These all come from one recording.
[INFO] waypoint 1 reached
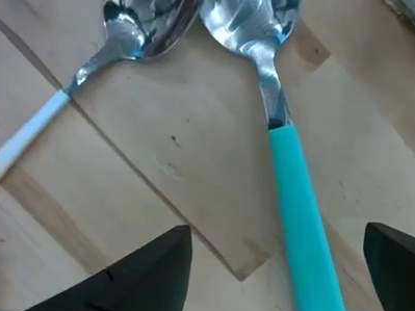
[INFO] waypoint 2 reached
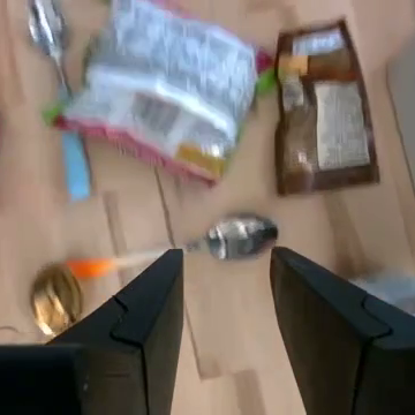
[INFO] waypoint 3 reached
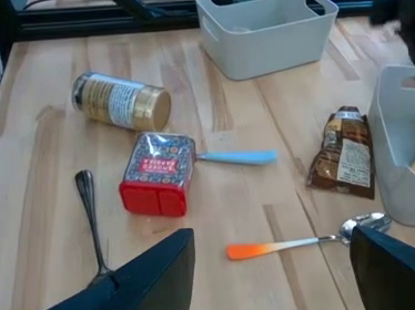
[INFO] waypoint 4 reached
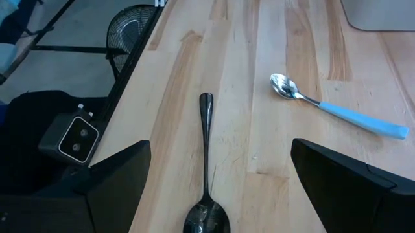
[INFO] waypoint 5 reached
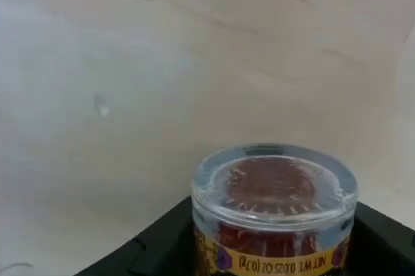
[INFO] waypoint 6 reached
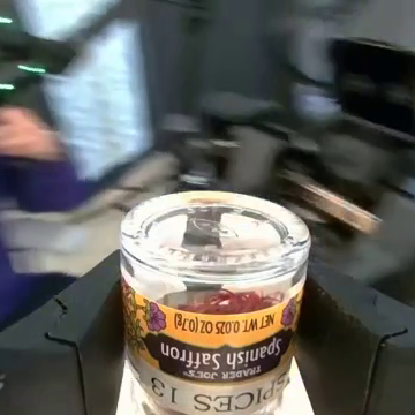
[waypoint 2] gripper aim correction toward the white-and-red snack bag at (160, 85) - 0.034 metres to the left / 0.044 metres up
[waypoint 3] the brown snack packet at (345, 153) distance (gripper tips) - 0.358 metres
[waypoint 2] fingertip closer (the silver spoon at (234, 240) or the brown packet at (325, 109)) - The silver spoon
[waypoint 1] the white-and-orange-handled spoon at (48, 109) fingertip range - 0.104 metres
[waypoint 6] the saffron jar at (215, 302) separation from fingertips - 0.040 metres
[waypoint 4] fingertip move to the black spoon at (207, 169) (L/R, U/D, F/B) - 0.010 metres to the left / 0.083 metres down / 0.102 metres forward
